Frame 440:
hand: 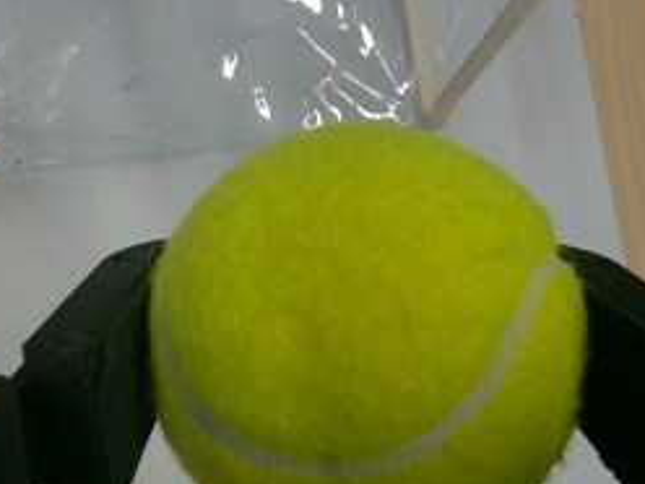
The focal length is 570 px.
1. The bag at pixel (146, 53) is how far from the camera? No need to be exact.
approximately 11 inches
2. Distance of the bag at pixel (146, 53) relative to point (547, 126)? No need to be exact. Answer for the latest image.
approximately 9 inches
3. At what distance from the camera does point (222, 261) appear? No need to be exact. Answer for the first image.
approximately 3 inches
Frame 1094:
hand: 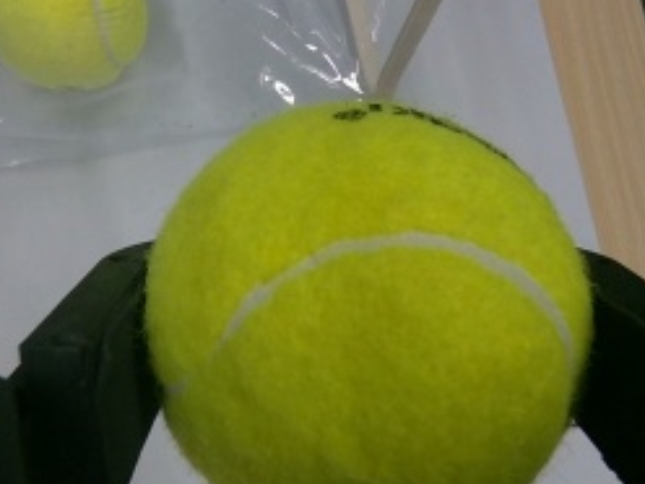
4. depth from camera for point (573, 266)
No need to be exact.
approximately 3 inches
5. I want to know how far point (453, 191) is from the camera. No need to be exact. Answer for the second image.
approximately 3 inches
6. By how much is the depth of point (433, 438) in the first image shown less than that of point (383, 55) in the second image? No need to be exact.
9 inches
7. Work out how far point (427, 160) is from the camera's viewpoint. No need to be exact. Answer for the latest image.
approximately 3 inches
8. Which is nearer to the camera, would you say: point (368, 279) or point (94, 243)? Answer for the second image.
point (368, 279)
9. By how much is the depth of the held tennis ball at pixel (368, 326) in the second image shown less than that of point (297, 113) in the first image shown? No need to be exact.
9 inches
